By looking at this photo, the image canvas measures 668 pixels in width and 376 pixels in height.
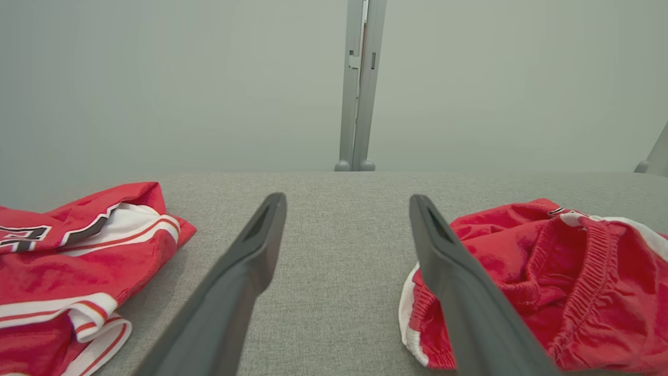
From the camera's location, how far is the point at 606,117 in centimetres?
81.4

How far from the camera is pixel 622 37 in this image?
0.703 metres

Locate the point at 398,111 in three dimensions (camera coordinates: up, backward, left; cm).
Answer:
(18.8, -72.6, -16.1)

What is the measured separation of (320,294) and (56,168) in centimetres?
77.6

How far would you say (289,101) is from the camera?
68.1 centimetres

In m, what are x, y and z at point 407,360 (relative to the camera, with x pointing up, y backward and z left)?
(-0.114, -0.195, -0.049)

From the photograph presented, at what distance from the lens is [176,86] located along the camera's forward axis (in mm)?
629

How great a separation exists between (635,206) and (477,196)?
0.744ft

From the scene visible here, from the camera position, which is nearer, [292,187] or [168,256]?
[168,256]

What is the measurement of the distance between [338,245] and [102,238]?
197 mm

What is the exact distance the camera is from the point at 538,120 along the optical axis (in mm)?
788

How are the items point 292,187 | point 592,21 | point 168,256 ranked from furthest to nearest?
point 592,21
point 292,187
point 168,256

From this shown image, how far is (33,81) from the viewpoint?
0.581 m

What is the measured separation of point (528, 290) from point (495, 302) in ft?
0.536

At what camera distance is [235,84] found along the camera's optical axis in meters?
0.645

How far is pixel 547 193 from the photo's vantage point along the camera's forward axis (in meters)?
0.403

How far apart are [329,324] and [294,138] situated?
1.852 ft

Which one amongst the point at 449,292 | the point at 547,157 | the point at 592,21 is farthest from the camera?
the point at 547,157

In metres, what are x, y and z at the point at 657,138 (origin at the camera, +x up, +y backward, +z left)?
(0.158, -0.879, -1.029)

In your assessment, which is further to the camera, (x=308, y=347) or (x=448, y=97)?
(x=448, y=97)

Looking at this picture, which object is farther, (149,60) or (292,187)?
(149,60)

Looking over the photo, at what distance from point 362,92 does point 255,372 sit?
2.038ft

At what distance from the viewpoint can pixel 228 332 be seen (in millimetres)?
64
